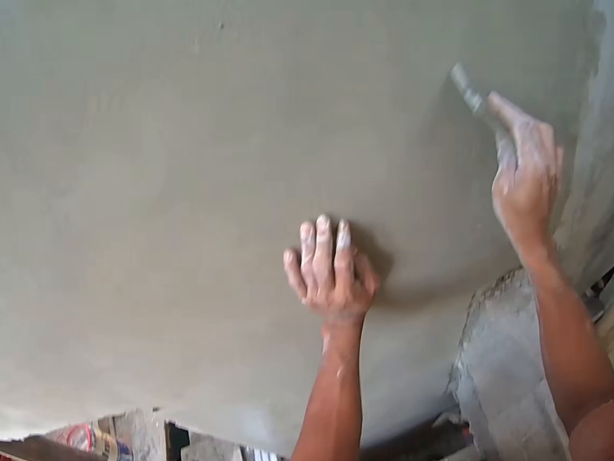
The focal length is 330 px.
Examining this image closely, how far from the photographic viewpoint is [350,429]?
360 millimetres

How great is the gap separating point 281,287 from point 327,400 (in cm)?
15.8

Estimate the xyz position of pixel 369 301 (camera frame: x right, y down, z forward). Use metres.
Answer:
(0.081, 0.089, 0.410)

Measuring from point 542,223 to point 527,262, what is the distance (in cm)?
4.8

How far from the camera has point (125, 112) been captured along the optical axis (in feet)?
0.744

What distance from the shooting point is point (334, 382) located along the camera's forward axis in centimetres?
38.8

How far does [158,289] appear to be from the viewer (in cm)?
35.1

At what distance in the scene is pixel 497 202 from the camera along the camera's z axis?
307mm

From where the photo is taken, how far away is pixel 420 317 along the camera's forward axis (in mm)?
619

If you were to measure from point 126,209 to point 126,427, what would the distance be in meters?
1.984

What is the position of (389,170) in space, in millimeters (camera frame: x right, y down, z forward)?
(95, -70, 365)

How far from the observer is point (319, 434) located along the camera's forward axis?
0.343 metres

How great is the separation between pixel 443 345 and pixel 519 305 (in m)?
0.258

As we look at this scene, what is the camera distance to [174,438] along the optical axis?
144.0cm

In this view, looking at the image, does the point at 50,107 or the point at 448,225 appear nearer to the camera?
the point at 50,107

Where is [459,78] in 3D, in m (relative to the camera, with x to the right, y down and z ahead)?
(0.154, -0.153, 0.277)

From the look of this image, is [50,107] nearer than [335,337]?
Yes

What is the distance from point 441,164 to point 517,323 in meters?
0.437

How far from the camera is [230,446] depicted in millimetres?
1366

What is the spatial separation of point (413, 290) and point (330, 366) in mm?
212
